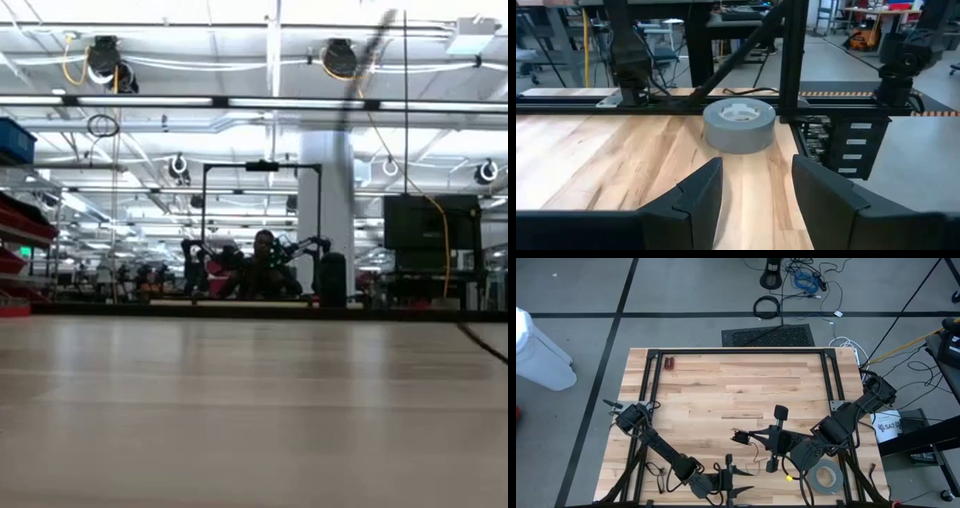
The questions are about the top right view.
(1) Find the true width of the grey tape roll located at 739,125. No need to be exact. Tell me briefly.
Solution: Probably around 0.13 m.
